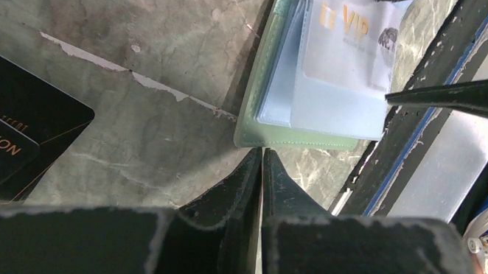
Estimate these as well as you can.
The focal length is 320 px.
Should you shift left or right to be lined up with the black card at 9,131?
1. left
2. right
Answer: 1.
